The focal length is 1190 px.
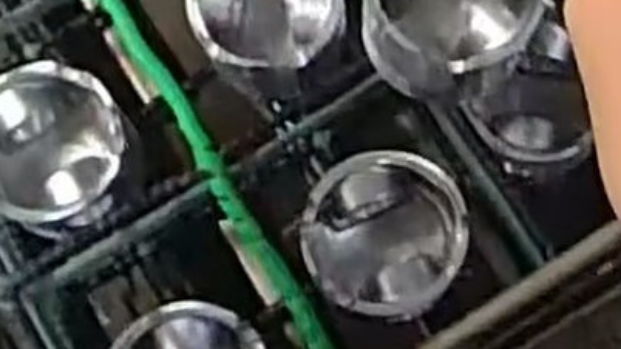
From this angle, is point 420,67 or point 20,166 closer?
point 420,67

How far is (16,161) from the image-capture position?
73.2 cm

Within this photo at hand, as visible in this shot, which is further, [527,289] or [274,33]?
[274,33]

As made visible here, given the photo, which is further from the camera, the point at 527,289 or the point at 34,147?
the point at 34,147

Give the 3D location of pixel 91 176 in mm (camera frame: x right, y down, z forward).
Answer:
(-128, 1, 711)

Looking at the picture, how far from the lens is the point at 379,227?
0.71 metres

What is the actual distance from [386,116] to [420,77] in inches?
5.04

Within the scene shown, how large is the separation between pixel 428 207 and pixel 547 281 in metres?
0.23

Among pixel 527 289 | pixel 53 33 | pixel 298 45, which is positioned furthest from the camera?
pixel 53 33

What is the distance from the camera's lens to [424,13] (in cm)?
66.5

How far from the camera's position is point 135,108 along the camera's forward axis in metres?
0.80

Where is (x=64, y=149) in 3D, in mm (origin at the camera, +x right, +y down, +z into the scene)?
(-151, -16, 740)

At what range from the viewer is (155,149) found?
796 millimetres

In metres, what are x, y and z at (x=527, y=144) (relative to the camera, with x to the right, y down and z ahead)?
(0.127, -0.018, 0.693)

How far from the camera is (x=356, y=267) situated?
2.321 ft

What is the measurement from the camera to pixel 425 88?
0.66 m

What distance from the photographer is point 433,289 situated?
26.19 inches

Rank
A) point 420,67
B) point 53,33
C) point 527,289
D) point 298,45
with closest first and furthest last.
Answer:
1. point 527,289
2. point 420,67
3. point 298,45
4. point 53,33

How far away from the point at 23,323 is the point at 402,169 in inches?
8.97

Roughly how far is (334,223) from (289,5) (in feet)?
0.46

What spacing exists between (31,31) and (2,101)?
0.10m

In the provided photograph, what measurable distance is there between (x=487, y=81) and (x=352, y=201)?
0.339ft

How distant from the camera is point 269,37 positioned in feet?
2.46
